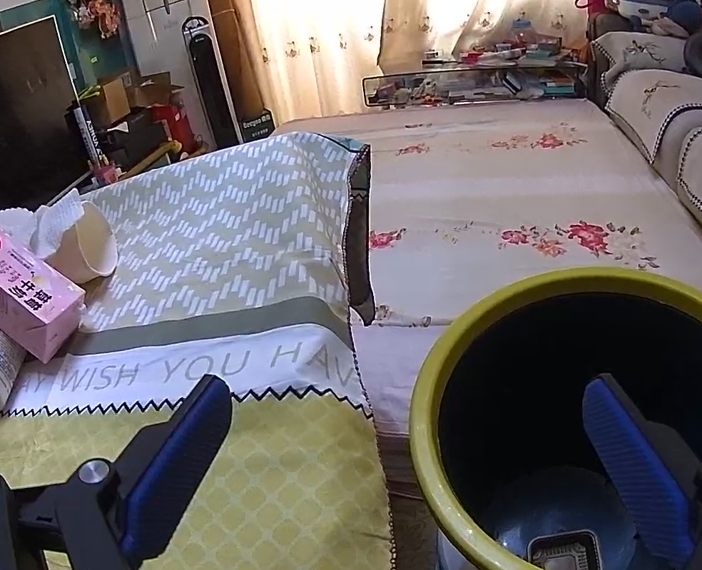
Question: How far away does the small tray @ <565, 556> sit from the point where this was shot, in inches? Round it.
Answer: 12

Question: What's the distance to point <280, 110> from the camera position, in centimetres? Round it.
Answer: 278

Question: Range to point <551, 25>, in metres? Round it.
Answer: 2.09

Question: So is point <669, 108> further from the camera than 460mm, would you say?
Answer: Yes

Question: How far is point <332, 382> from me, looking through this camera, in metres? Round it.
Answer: 0.21

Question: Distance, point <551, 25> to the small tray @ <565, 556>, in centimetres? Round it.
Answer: 273

